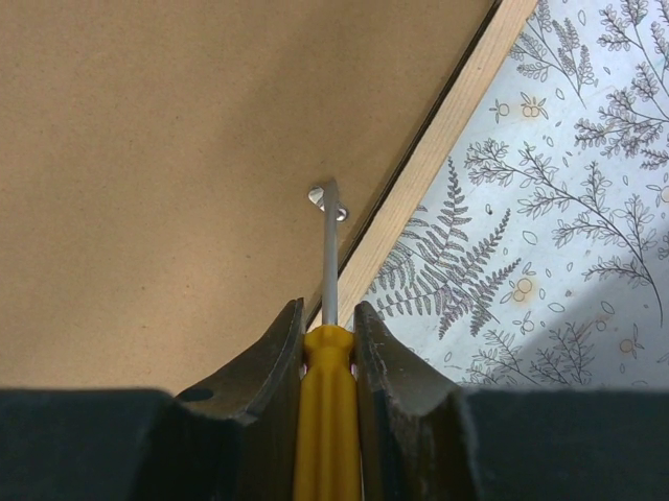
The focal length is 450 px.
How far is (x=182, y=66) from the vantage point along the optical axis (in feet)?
0.663

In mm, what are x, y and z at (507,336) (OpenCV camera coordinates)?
(97, 48, 253)

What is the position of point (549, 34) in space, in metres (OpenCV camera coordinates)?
(0.105, -0.106, 0.221)

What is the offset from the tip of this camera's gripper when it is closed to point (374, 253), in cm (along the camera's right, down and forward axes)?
(2.2, -1.9, 7.5)

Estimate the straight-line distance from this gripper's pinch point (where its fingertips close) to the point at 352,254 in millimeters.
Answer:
76

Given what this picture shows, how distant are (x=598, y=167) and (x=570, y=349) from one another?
103mm

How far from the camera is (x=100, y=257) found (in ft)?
0.698

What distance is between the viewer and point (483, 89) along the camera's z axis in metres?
0.217

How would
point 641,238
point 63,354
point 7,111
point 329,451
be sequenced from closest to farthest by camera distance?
point 329,451
point 7,111
point 63,354
point 641,238

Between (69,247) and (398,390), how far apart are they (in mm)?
193

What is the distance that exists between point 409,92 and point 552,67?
0.246 feet

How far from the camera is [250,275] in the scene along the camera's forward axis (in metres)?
0.223

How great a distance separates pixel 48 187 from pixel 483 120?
20.9 centimetres

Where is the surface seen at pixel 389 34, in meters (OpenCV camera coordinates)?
(0.026, -0.100, 0.210)

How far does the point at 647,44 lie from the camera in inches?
8.99

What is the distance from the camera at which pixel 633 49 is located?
228mm

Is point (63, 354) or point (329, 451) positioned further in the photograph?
point (63, 354)

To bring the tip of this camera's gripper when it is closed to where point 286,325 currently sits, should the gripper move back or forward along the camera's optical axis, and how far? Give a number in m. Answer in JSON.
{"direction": "back", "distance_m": 0.033}

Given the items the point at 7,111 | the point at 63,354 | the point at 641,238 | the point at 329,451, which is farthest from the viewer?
the point at 641,238

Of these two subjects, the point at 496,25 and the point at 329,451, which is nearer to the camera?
the point at 329,451

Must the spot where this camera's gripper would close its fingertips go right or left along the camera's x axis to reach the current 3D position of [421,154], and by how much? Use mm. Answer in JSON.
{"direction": "right", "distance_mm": 44}

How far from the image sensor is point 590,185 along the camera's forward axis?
0.240m

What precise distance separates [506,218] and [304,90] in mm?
122

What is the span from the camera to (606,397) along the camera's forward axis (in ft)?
0.107

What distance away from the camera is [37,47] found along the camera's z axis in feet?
0.634

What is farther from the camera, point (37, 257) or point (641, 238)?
point (641, 238)
